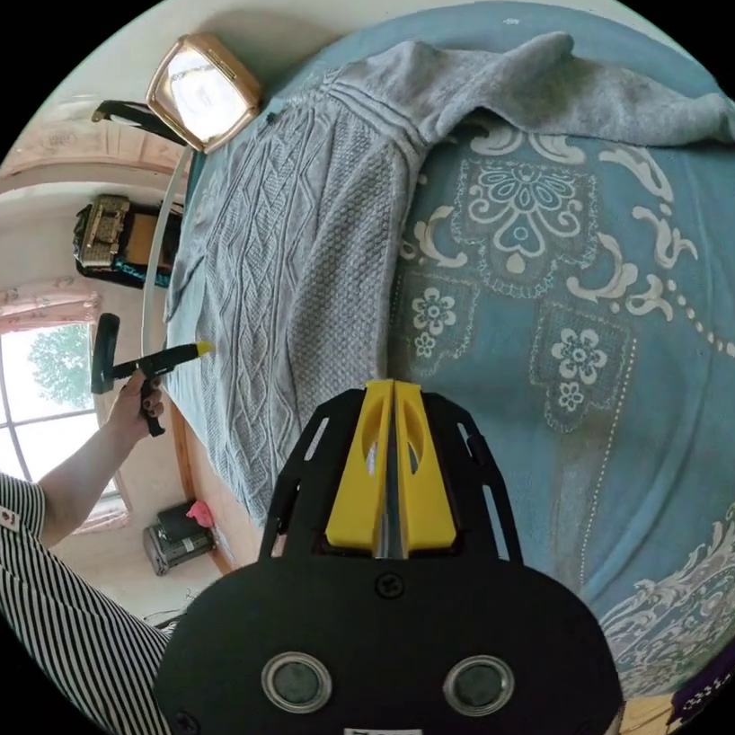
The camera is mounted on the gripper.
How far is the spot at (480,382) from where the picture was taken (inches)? 8.2 inches.
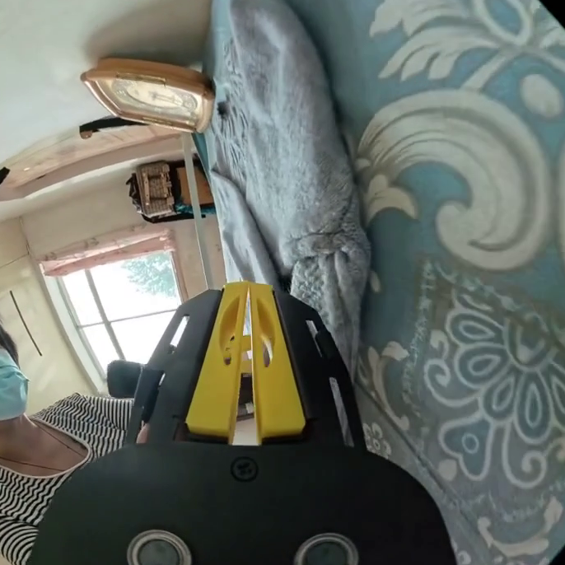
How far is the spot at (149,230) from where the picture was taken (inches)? 116.7 inches.
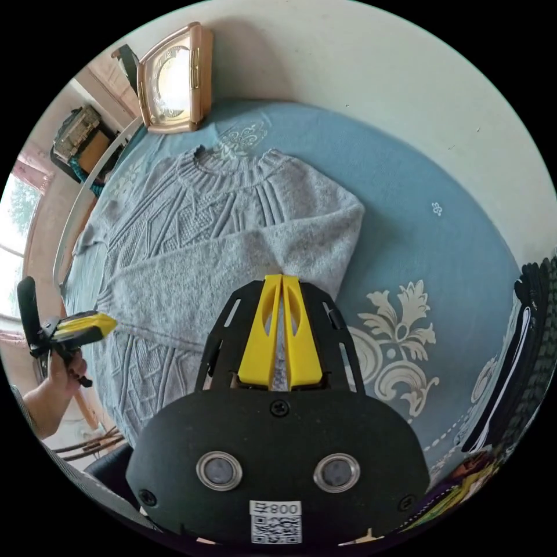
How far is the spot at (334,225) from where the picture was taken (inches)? 7.8 inches.
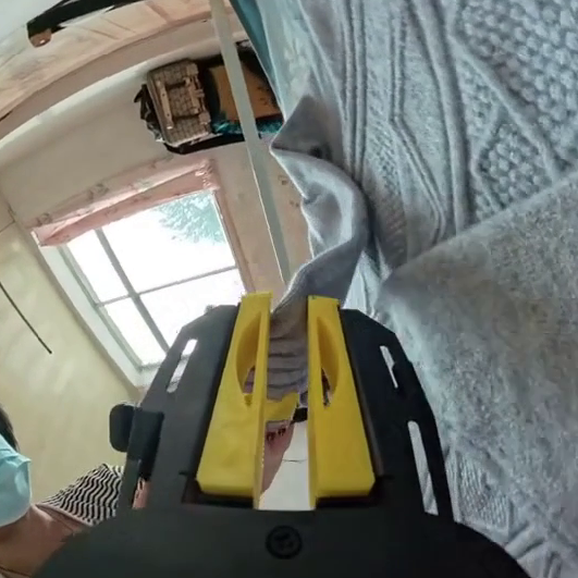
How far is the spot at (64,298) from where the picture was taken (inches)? 143.1 inches.
